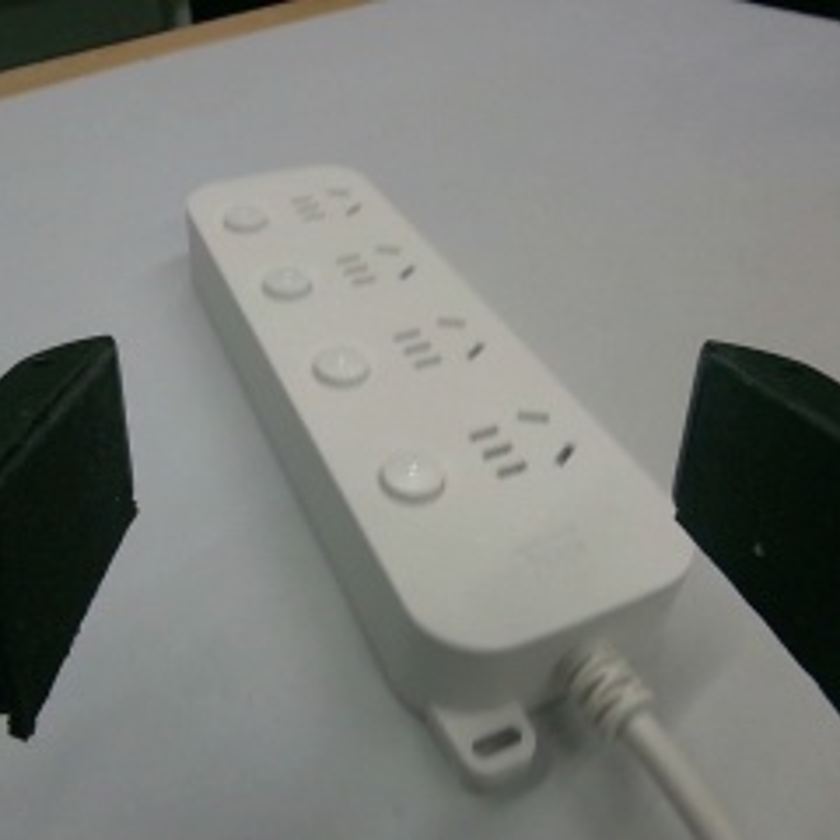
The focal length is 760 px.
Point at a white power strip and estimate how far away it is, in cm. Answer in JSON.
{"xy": [505, 547], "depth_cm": 16.1}
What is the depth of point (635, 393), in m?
0.243
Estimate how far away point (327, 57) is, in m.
0.477
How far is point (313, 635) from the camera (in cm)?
18.0
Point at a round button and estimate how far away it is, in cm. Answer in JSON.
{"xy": [414, 481], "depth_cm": 17.4}
